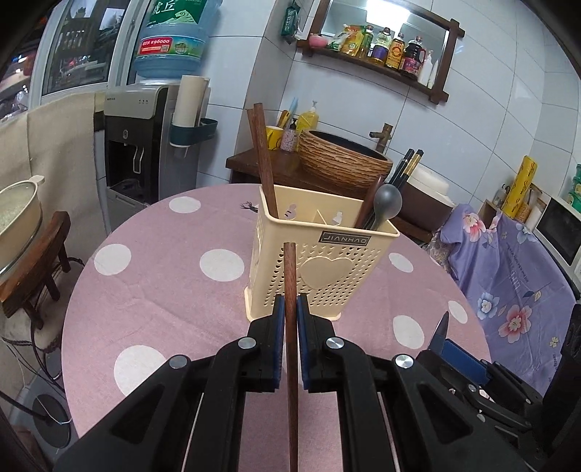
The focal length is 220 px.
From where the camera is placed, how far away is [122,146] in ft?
1.97

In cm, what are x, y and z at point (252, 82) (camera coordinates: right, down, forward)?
(-13.9, -58.8, 64.9)

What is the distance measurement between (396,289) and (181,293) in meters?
0.37

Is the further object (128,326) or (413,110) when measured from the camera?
(413,110)

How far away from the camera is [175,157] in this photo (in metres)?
0.67

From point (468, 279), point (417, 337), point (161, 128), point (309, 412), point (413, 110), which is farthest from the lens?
point (413, 110)

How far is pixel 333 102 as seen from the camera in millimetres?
927

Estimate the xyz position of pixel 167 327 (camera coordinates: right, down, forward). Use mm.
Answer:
(-146, 99, 222)

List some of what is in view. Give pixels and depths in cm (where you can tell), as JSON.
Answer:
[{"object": "table", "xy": [153, 291], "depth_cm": 25.4}, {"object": "utensil holder", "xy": [320, 261], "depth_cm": 21.2}, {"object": "brown chopstick", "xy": [289, 327]}]

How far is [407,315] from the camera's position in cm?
33.9

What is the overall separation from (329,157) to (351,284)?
553mm

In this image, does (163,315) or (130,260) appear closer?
(163,315)

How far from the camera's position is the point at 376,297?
1.177 ft

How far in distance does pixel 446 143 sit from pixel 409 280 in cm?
92.8

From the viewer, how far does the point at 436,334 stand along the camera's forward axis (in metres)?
0.13

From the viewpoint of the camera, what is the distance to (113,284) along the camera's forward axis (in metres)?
0.23

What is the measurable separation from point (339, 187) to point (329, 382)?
2.452 ft

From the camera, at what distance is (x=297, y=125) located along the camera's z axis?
96.3 centimetres
